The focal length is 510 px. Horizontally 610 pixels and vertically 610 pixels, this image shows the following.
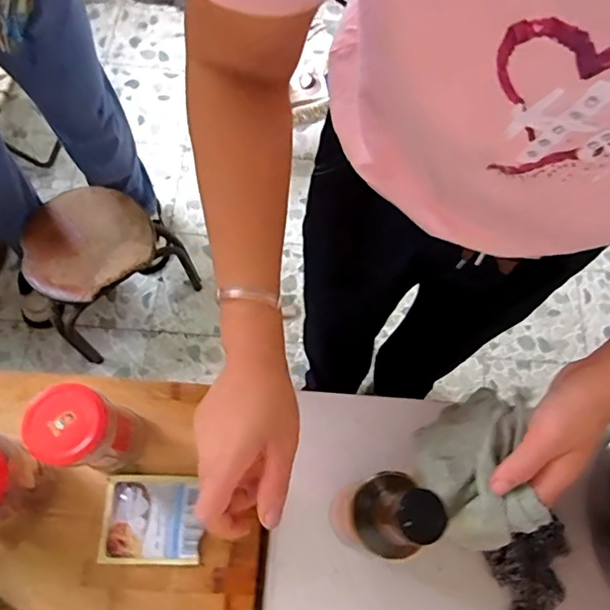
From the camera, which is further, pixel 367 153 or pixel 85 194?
pixel 85 194

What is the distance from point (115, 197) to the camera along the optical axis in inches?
46.82

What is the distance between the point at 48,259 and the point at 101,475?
0.76 metres

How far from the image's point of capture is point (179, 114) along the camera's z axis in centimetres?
167.6

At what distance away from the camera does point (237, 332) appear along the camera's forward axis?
357 millimetres

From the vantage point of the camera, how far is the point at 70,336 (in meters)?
1.22

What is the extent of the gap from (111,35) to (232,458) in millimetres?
1876

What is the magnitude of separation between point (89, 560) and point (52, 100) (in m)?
0.81

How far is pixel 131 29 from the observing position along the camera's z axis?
5.897 feet

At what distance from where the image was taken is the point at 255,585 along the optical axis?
49.3cm

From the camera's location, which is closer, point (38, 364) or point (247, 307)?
point (247, 307)

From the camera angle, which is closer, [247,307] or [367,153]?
[247,307]

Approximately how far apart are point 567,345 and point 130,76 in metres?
1.61

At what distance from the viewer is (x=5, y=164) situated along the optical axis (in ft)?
3.33

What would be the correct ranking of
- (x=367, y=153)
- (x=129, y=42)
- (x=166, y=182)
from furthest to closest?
(x=129, y=42) > (x=166, y=182) > (x=367, y=153)

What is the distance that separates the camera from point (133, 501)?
1.676 feet

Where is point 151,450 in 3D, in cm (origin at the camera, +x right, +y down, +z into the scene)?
(-16.1, 15.3, 52.9)

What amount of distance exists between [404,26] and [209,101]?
0.14 m

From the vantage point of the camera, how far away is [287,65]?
0.34 meters

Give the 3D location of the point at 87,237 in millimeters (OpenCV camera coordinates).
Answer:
(-486, -148, 1159)

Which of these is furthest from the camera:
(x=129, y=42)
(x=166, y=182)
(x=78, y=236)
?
(x=129, y=42)

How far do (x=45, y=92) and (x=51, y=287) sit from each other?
1.262 ft

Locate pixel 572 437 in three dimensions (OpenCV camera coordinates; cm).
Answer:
(18.2, 9.0, 33.4)
